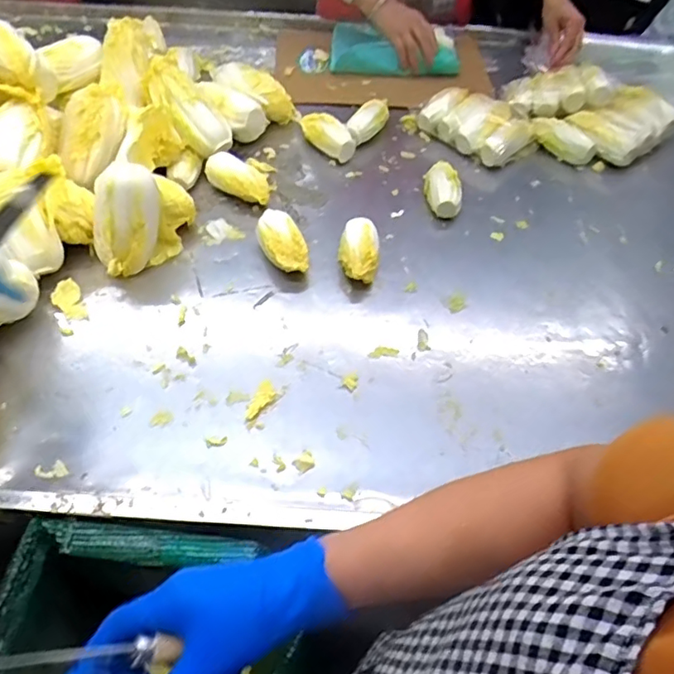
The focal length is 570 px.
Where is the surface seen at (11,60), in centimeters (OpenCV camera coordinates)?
(-43.1, -36.6, 74.8)

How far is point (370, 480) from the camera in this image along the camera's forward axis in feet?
1.940

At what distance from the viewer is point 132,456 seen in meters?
0.604

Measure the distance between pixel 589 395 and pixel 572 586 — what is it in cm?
51.2

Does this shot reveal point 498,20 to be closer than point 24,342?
No

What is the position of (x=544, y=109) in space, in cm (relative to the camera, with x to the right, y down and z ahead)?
(37.1, -40.7, 101.3)

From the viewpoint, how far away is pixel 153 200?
72.2 cm

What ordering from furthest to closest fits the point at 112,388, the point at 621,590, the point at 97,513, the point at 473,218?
the point at 473,218 > the point at 112,388 > the point at 97,513 > the point at 621,590

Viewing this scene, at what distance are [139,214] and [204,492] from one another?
36.1 cm

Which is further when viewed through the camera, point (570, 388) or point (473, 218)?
point (473, 218)

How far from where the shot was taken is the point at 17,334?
0.709 m

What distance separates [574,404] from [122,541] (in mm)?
533

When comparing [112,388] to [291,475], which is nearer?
[291,475]

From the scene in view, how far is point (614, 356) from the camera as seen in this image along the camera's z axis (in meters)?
0.715

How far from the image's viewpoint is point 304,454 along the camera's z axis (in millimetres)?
607

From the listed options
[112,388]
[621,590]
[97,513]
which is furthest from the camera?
[112,388]

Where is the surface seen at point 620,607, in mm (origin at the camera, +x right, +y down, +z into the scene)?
(106, 101, 212)

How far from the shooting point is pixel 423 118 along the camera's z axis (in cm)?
98.4

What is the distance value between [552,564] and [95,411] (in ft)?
1.738

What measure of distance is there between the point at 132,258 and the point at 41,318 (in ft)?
0.443

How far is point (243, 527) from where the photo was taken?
532 mm

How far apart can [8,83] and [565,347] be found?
0.807 m

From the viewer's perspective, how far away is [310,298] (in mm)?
764
